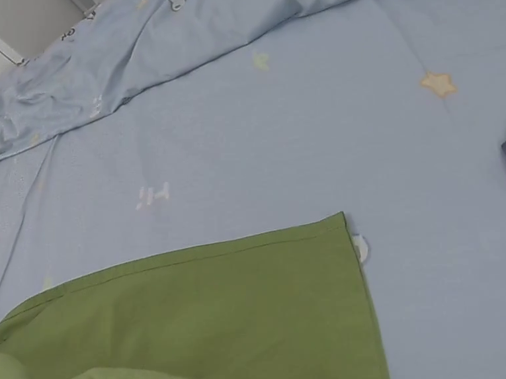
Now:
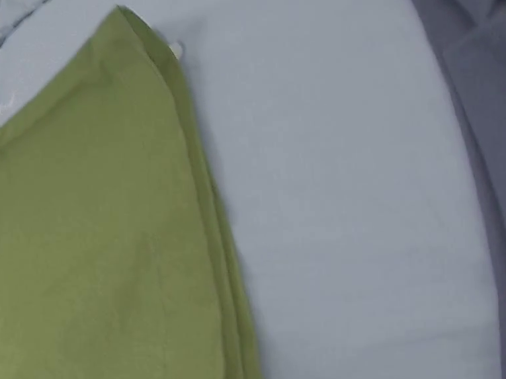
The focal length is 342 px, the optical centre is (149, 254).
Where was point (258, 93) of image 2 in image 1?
[421, 315]
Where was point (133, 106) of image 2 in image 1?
[339, 296]
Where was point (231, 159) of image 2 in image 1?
[400, 356]
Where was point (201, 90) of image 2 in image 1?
[382, 293]
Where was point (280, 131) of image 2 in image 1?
[431, 349]
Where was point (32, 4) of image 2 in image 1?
[165, 74]
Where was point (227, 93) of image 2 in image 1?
[401, 305]
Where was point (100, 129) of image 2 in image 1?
[310, 302]
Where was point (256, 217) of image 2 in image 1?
out of view
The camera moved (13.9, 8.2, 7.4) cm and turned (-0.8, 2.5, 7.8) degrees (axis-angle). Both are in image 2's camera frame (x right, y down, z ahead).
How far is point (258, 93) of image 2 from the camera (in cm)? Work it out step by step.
In image 1: (421, 315)
Lens distortion: too large to triangulate
Depth ≈ 13.2 cm
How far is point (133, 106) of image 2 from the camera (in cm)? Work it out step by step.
In image 1: (339, 296)
Lens distortion: too large to triangulate
Depth ≈ 16.1 cm
